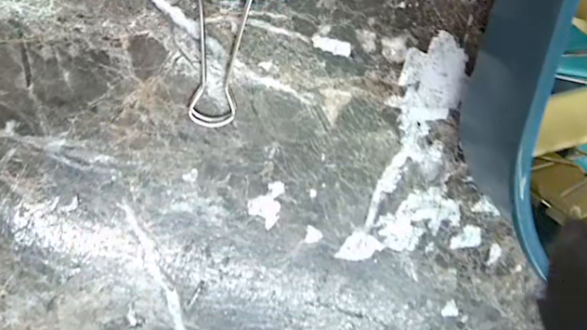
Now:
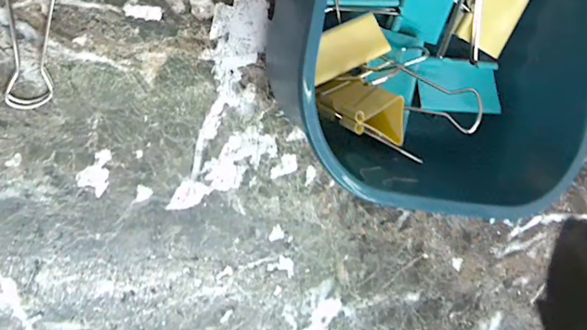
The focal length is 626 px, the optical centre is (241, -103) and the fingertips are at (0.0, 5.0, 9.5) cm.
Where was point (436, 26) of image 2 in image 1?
out of view
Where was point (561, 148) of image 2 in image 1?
out of view
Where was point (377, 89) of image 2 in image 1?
out of view
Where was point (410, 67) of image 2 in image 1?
out of view
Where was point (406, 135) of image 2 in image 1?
out of view
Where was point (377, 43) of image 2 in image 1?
out of view
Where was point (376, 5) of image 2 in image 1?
out of view
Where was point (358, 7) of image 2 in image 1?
[576, 78]
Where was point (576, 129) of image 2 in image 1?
out of view
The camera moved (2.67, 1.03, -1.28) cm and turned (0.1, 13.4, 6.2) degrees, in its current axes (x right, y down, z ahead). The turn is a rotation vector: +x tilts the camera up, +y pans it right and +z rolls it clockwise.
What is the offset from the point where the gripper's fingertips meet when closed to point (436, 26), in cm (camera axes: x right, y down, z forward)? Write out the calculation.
Same point in image 1: out of view, so can't triangulate
Depth: about 32.3 cm
Right of the camera: about 10.1 cm
Down from the camera: about 6.2 cm
From the fingertips = (right, down, depth) - fingertips = (10.1, 6.2, 32.3) - (0.0, 5.0, 9.5) = (10.1, 1.2, 22.8) cm
Would the fingertips close on that exact spot? no
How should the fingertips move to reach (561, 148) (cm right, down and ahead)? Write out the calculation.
Same point in image 1: out of view, so can't triangulate
Depth: about 30.5 cm
Right of the camera: about 15.7 cm
Down from the camera: about 11.4 cm
From the fingertips = (right, down, depth) - fingertips = (15.7, 11.4, 30.5) - (0.0, 5.0, 9.5) = (15.7, 6.4, 21.0) cm
Would the fingertips close on that exact spot? no
